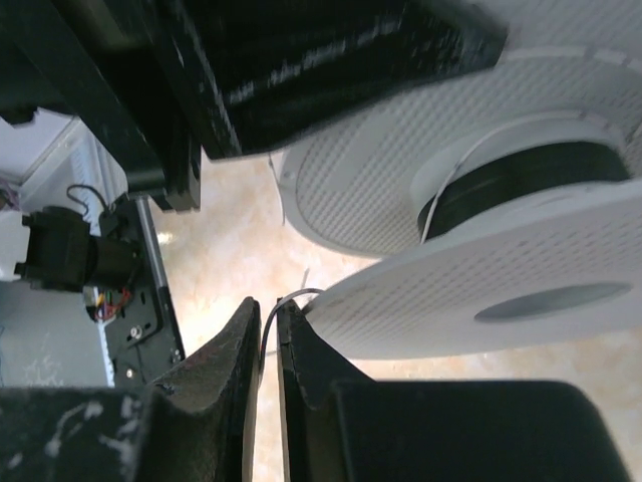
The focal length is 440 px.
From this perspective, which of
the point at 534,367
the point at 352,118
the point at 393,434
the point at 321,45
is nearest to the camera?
the point at 393,434

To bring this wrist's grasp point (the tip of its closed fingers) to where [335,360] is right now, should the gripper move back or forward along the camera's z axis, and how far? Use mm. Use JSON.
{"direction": "back", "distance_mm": 59}

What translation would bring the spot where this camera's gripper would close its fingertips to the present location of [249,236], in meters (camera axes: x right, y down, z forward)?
(-0.059, -0.026, 0.304)

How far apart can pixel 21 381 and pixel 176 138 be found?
70.5cm

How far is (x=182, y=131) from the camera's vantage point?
0.110 metres

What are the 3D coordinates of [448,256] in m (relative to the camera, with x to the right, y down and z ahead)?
(0.031, 0.004, 0.110)

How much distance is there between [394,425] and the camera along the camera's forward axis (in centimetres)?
3.2

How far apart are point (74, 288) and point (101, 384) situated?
15.2 centimetres

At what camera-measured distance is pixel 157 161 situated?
0.332 ft

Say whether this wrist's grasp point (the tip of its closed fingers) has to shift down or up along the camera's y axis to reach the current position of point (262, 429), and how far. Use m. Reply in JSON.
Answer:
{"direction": "down", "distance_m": 0.156}

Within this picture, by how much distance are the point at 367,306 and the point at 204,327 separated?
359mm

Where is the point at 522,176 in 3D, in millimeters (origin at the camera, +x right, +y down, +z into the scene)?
(68, -22, 153)

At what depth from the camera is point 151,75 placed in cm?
9.7

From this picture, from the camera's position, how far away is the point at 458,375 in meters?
0.327

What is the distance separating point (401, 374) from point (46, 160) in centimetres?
68.1

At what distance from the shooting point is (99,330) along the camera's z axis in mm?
546

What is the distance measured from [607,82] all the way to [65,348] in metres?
0.652

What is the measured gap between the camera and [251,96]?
0.363 feet

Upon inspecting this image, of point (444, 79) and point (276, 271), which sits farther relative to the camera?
point (276, 271)

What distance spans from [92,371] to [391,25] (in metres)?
0.575

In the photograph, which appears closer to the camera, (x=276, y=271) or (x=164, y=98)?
(x=164, y=98)

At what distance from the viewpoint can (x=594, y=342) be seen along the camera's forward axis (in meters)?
0.291

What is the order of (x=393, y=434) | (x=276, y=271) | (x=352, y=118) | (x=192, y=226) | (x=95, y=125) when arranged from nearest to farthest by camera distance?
(x=393, y=434), (x=95, y=125), (x=352, y=118), (x=276, y=271), (x=192, y=226)

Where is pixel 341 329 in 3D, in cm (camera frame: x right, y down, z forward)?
(0.7, 3.2, 15.9)

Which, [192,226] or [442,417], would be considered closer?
[442,417]

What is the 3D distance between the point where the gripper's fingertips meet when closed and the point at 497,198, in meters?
0.086

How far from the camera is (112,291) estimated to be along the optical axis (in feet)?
1.729
